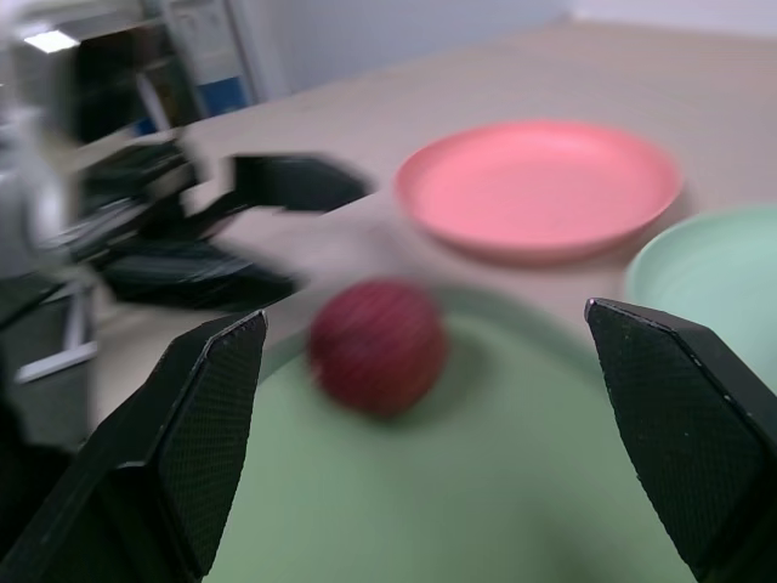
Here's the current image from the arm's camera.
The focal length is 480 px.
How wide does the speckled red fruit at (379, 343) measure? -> Approximately 6 cm.
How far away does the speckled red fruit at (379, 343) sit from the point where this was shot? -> Approximately 19 cm.
